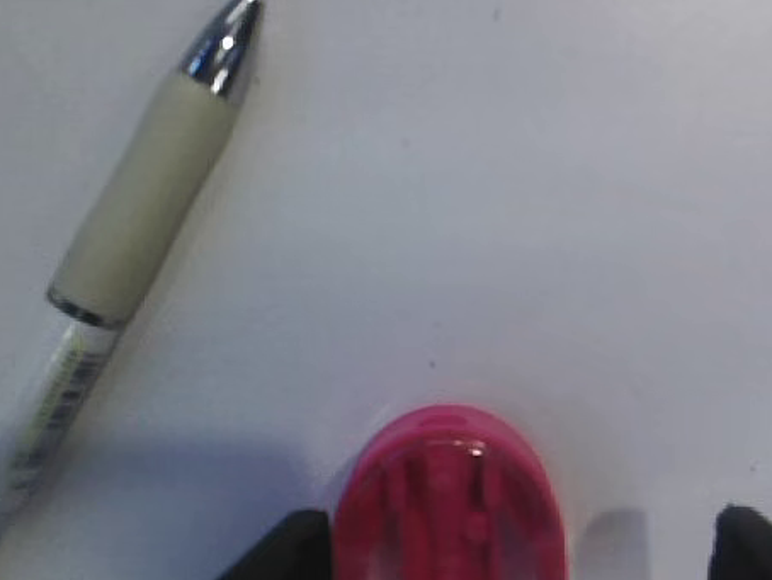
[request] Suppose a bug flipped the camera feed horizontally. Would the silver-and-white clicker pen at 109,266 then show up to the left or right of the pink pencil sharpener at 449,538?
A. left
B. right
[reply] B.
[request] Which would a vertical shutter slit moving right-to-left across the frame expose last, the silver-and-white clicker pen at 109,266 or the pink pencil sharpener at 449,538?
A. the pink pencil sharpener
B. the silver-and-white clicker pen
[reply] B.
